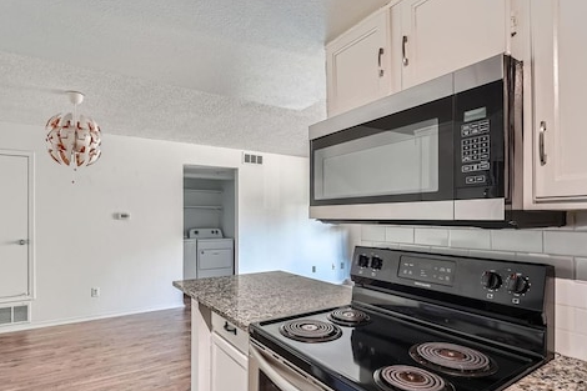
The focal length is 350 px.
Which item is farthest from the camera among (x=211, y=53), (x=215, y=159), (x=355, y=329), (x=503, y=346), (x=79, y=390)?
(x=215, y=159)

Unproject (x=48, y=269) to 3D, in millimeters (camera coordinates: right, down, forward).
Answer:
(-2926, 879, 3909)

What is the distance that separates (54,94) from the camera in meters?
2.88

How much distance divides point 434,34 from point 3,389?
138 inches

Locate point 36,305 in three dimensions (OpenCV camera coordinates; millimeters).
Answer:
(-3004, 1286, 3809)

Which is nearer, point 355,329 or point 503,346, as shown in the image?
point 503,346

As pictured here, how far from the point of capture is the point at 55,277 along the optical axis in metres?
3.94

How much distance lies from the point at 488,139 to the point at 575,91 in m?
0.20

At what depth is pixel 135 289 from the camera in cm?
446

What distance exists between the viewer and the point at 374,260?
5.03 ft

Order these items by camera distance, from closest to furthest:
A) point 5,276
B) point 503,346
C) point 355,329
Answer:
point 503,346
point 355,329
point 5,276

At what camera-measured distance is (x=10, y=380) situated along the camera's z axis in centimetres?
253

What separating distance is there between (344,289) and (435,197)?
3.56 ft

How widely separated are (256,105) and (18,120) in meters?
2.73

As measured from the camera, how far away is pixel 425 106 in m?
1.10

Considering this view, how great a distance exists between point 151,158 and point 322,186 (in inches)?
150

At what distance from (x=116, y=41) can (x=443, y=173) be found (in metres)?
1.69

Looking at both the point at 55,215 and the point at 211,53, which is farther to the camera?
the point at 55,215

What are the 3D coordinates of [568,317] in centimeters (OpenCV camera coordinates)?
(80, 36, 106)

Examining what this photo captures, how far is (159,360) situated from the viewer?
2.98 meters

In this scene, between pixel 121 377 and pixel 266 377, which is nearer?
pixel 266 377

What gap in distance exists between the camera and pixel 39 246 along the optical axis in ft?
12.7

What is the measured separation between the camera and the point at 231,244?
18.6 ft
